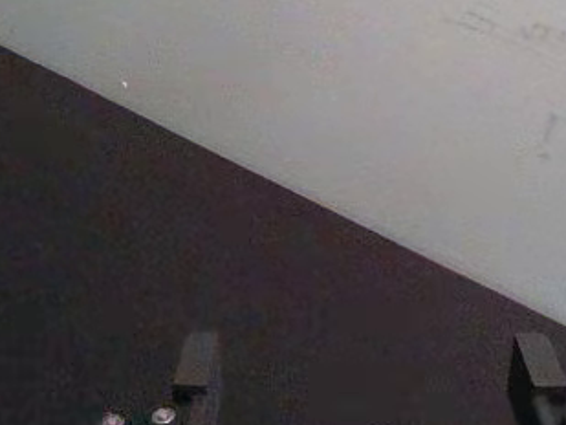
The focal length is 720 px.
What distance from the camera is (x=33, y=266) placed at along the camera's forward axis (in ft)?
1.10

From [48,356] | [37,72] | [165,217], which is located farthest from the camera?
[37,72]

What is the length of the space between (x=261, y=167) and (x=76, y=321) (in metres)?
0.18

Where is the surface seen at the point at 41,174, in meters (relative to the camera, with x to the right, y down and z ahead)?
(-0.126, -0.020, 0.386)

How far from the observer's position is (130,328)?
32.4 cm

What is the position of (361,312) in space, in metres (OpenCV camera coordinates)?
(0.041, 0.051, 0.378)

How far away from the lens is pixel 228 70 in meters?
0.44

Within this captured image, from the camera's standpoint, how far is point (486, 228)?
0.43m

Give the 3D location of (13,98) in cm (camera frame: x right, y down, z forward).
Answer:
(-16.0, -6.9, 43.4)

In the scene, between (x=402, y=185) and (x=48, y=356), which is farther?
(x=402, y=185)

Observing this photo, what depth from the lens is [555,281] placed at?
1.401 feet

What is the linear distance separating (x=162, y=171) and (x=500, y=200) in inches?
7.78

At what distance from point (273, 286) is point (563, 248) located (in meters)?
0.17

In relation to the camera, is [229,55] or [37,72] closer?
[229,55]

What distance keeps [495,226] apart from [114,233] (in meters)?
0.22

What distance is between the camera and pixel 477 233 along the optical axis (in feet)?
1.42

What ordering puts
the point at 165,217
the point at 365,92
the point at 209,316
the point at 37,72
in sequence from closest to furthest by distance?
the point at 209,316 → the point at 165,217 → the point at 365,92 → the point at 37,72

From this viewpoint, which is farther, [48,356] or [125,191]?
[125,191]

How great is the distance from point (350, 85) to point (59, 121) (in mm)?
172

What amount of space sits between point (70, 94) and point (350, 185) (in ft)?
0.61

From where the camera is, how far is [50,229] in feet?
1.17

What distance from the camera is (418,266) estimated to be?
425mm

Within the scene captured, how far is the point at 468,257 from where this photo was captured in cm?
44.1
